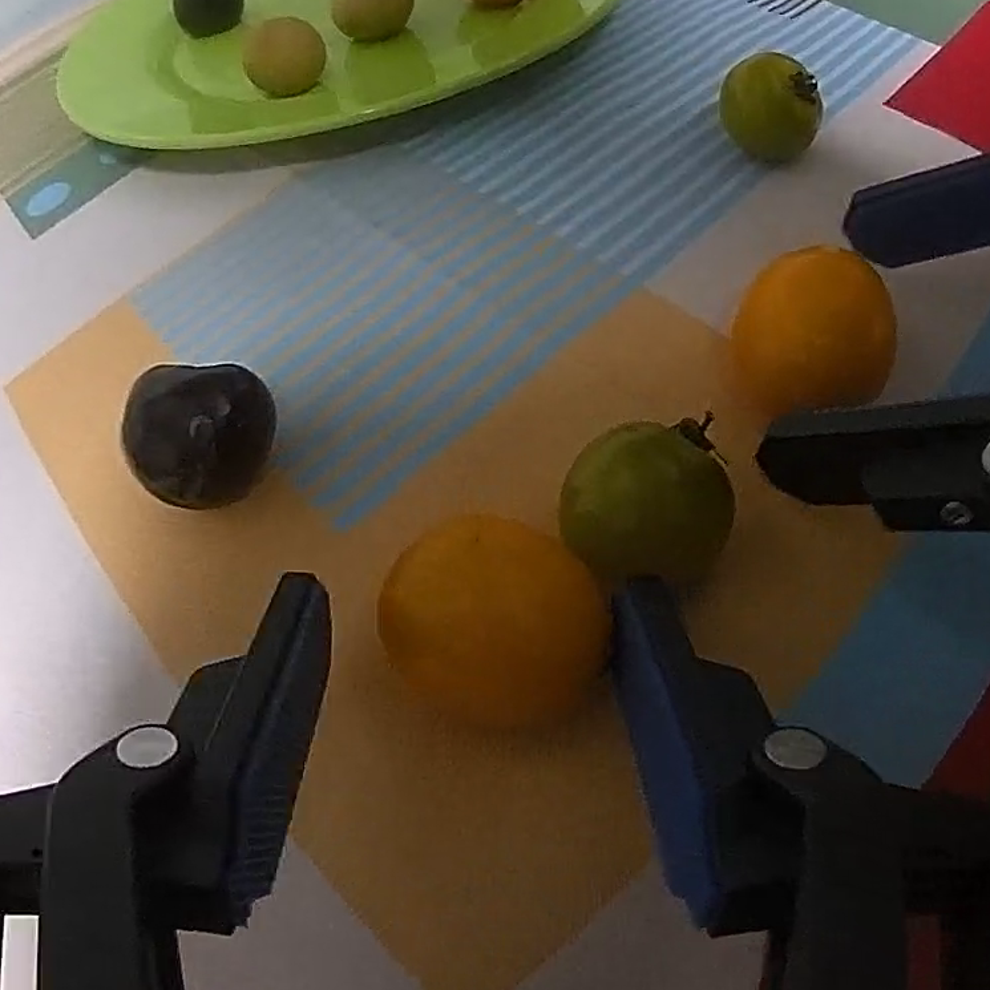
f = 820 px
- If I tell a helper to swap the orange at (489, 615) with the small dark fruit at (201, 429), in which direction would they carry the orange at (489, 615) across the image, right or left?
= left
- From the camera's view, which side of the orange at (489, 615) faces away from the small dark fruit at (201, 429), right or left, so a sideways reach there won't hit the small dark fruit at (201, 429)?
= right
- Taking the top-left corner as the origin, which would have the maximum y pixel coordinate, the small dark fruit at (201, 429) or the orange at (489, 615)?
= the orange
